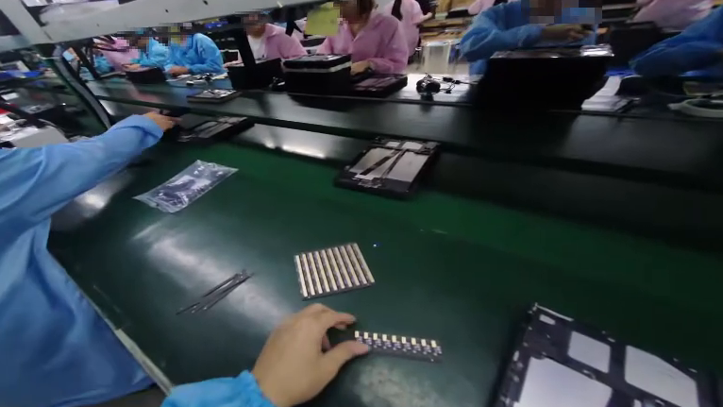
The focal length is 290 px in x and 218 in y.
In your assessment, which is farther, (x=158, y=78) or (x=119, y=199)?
(x=158, y=78)

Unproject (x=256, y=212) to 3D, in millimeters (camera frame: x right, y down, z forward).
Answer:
(-200, 22, 548)

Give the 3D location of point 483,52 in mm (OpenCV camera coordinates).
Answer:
(405, -668, 957)

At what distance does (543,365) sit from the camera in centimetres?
33.7

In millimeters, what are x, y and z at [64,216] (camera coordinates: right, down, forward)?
(-650, 44, 559)

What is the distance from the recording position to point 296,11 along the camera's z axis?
40.4cm

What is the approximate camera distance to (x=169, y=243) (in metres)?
0.491

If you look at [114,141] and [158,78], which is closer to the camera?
[114,141]

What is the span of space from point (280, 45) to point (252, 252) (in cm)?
160.0

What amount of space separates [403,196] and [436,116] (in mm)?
643

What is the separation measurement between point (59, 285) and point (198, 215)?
1.103ft

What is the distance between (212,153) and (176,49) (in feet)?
6.003

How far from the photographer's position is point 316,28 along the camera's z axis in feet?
2.694

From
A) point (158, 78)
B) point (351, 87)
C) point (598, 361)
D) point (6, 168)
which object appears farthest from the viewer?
point (158, 78)

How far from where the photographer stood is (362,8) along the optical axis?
112.7 cm

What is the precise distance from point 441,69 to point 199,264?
3545 mm

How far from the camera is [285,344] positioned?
0.295 metres

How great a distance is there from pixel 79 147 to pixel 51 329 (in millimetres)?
484

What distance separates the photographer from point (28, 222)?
473mm

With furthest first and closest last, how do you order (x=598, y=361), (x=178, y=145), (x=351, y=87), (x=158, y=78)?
(x=158, y=78) > (x=351, y=87) > (x=178, y=145) > (x=598, y=361)

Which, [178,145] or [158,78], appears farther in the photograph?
[158,78]

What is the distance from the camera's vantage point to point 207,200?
58.3cm

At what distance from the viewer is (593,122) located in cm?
82.0
